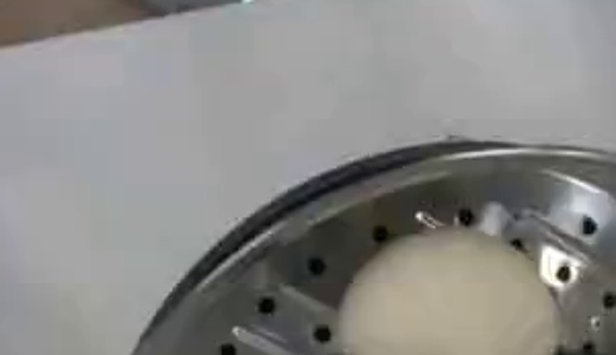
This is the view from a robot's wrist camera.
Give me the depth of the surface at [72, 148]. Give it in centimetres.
Around 41.1 centimetres.
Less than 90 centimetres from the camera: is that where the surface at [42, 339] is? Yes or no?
yes
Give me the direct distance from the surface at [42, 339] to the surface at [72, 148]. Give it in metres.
I'd say 0.111 metres.
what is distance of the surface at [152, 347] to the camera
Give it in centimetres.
19.6 centimetres from the camera.
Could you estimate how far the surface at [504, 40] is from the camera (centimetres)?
Depth: 42.5 centimetres.
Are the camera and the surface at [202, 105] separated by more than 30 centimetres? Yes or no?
yes
